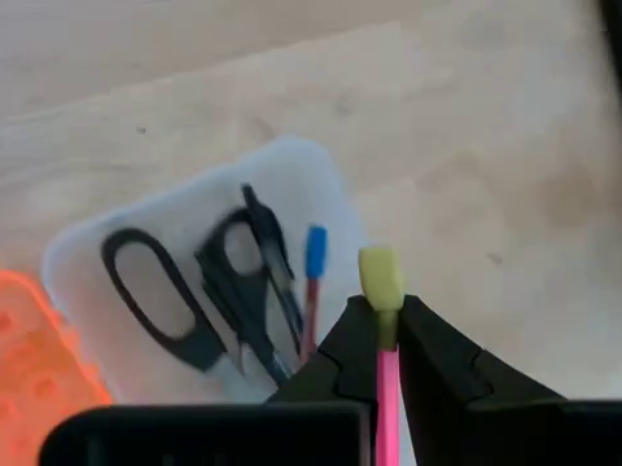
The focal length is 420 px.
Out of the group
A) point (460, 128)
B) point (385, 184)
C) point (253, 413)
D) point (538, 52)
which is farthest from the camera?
point (538, 52)

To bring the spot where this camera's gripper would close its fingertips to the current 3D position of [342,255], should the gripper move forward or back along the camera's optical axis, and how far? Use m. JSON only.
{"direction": "forward", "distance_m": 0.144}

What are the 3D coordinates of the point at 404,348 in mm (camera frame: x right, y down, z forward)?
(20, 24, 86)

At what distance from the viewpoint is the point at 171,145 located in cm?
22.4

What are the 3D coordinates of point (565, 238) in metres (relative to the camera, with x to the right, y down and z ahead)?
(0.216, 0.005, 0.339)

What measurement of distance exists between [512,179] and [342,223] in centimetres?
15.7

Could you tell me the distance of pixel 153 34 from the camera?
8.77 inches

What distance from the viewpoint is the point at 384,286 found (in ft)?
0.323

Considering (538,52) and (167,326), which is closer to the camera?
(167,326)

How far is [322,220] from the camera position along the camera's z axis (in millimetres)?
247

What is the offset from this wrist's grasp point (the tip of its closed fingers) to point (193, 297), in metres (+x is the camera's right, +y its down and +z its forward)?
(-0.076, 0.012, 0.105)

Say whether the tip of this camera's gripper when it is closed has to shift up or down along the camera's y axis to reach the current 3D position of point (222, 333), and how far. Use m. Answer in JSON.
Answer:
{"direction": "down", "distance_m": 0.031}

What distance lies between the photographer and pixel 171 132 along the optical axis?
22.5 cm

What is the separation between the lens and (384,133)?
0.273 metres

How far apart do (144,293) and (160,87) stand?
10.6 centimetres

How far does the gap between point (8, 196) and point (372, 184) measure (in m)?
0.190

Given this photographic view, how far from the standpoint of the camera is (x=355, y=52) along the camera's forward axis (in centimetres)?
26.7

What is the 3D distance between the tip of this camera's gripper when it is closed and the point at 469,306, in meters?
0.216

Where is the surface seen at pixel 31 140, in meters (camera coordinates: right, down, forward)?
(-0.128, -0.043, 0.202)

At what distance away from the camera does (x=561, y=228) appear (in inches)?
13.29

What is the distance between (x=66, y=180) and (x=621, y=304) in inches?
17.50

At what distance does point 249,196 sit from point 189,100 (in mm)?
60

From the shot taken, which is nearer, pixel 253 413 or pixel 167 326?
pixel 253 413

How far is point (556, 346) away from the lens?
0.332 m

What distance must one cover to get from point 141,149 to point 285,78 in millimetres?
91

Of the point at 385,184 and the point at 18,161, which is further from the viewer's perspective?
the point at 385,184

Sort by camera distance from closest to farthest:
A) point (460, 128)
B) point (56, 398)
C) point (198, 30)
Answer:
point (56, 398)
point (198, 30)
point (460, 128)
